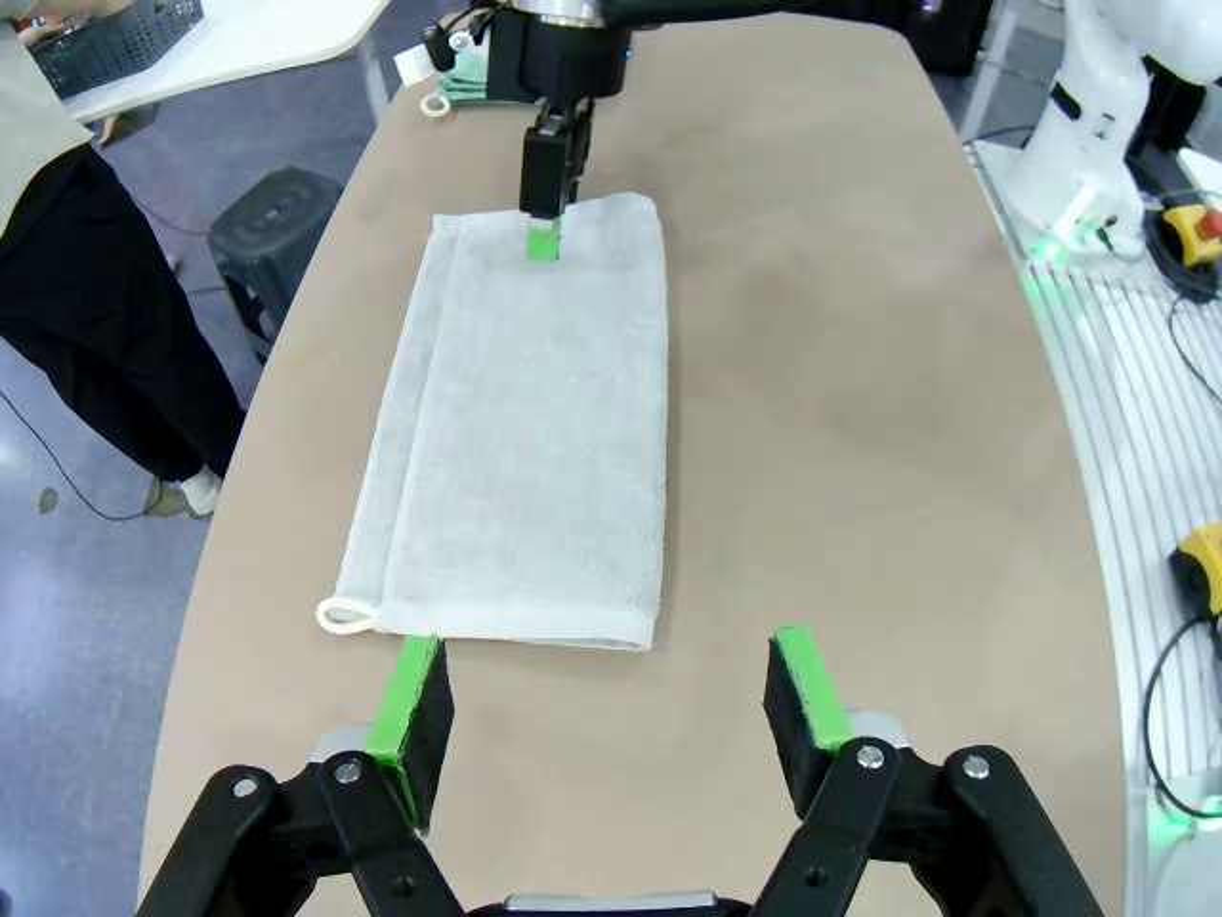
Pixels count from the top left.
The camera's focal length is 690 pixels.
I'm curious how wide the cloth at pixel 510,516 is. ~186 mm
Could you estimate how far the cloth at pixel 510,516 is from the camera? ~406 mm
